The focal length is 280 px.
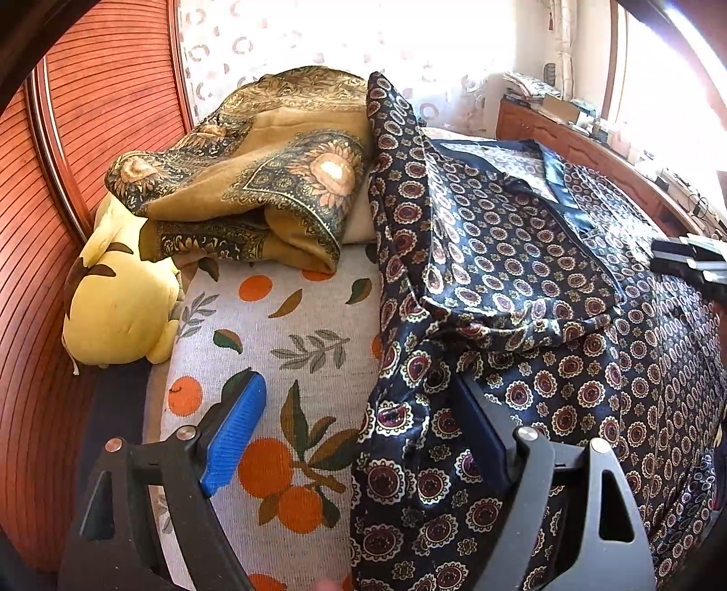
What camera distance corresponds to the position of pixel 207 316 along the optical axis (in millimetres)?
139

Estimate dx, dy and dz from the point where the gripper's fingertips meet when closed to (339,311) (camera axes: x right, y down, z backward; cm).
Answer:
(-0.8, -3.2, -1.0)

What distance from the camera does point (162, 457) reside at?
57 mm

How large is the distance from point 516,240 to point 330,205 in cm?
13.7

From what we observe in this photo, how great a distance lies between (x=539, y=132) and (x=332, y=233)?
2.010 meters

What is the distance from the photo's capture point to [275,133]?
17.9 centimetres

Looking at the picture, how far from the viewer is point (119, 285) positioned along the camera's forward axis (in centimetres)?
28.5

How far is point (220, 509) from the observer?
0.260ft

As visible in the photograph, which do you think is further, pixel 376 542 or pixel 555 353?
pixel 555 353

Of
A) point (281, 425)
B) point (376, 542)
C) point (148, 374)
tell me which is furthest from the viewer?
point (148, 374)

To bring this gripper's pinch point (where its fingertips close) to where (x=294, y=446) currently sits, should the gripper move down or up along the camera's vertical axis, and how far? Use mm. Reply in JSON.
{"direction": "down", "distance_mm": 21}

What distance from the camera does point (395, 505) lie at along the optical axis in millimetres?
72

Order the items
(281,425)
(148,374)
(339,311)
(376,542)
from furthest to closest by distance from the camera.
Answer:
1. (148,374)
2. (339,311)
3. (281,425)
4. (376,542)

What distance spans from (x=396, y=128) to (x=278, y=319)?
0.466 ft

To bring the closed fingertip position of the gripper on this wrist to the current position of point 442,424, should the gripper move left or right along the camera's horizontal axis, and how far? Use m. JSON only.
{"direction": "right", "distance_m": 0.034}

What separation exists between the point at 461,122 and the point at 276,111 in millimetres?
2040

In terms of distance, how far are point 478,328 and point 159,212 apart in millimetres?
180

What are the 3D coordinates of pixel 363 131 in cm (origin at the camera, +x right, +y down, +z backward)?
(0.5, -12.8, -17.9)

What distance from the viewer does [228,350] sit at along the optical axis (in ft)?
0.414

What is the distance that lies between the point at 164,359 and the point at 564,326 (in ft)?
1.608

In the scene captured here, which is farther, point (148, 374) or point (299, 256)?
point (148, 374)

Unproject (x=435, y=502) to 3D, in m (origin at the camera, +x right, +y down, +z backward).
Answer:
(0.029, 0.071, -0.081)

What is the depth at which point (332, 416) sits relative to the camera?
0.107 meters

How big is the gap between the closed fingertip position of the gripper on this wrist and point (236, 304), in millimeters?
76

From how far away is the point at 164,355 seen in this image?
0.364 metres

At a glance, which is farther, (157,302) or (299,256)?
(157,302)

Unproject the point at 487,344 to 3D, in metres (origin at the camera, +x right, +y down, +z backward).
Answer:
(0.057, 0.017, -0.112)
